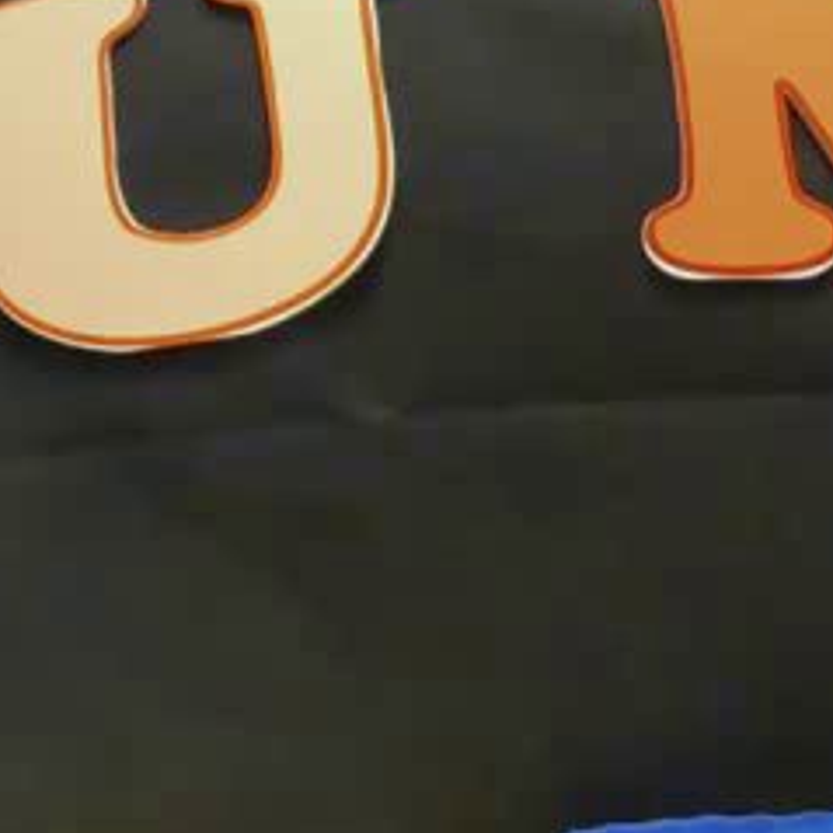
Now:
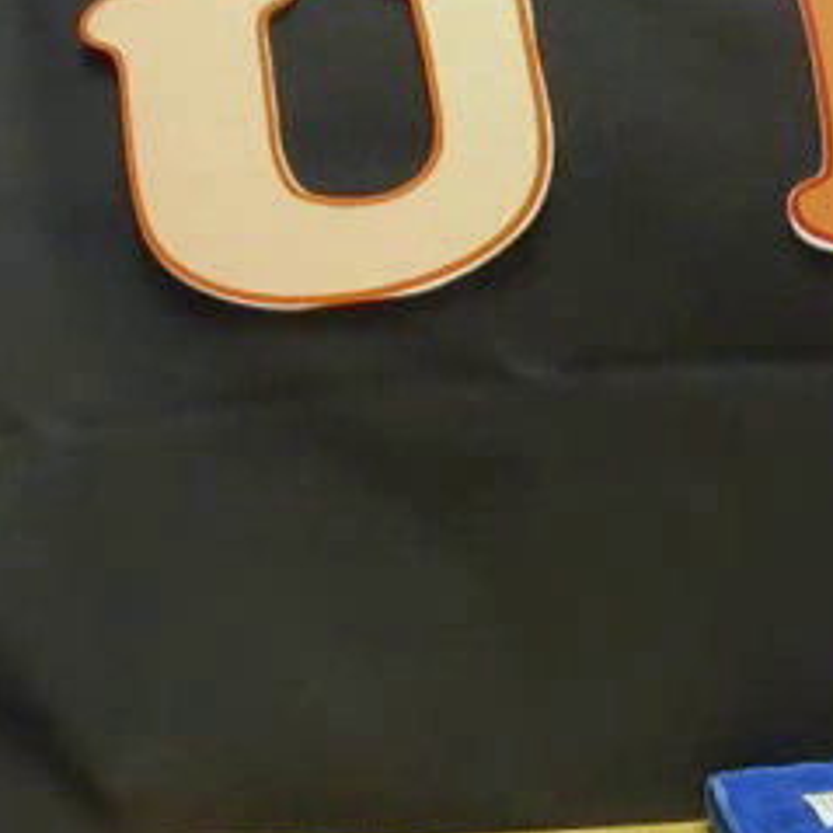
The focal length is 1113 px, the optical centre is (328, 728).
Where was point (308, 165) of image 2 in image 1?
[144, 198]
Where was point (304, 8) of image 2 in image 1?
[149, 33]
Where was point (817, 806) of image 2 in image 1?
out of view
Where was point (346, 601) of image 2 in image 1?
[178, 653]
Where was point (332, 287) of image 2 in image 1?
[166, 327]
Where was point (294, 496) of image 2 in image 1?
[124, 545]
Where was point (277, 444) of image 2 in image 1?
[106, 491]
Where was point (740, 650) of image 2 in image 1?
[590, 701]
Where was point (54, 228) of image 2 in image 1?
out of view
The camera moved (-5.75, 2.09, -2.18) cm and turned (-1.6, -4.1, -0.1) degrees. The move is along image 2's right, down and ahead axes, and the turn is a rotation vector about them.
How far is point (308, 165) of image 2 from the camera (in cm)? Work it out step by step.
Match in image 1: (144, 198)
Lens distortion: too large to triangulate
Estimated depth ≈ 64.5 cm
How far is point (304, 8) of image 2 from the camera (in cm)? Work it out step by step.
Match in image 1: (149, 33)
Lens distortion: too large to triangulate
Estimated depth ≈ 60.5 cm
